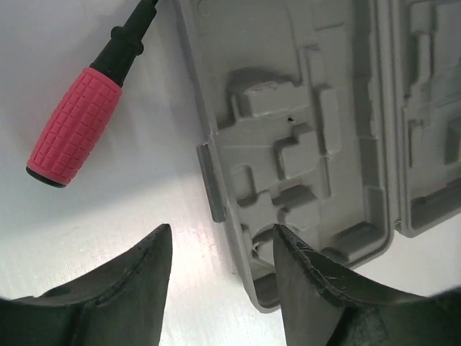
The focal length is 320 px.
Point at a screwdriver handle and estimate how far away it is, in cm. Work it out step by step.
Pixel: (77, 123)
Endpoints: (45, 178), (105, 76)
Size in the image = √((105 − 45)² + (178 − 76)²) = 118 px
True size ≈ 5.2 cm
Depth = focal length × true size ÷ size in the image = 320 × 5.2 ÷ 118 = 14.1 cm
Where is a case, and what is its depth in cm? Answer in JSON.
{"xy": [340, 105], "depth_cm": 20.5}
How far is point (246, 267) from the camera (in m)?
0.193
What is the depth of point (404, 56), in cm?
21.3
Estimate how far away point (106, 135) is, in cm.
16.2
